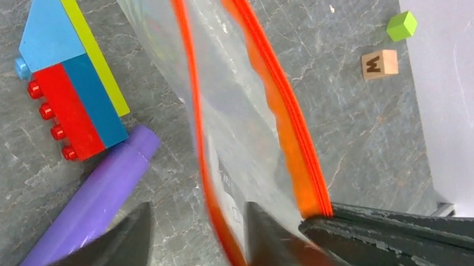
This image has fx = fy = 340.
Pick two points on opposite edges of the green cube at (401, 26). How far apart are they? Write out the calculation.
Real size ≈ 3.6 cm
Opposite edges: (396, 15), (407, 38)
Apparent size = √((407 − 396)² + (38 − 15)²) = 25 px
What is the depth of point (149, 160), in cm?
25.9
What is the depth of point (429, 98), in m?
0.509
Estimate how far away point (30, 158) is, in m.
0.238
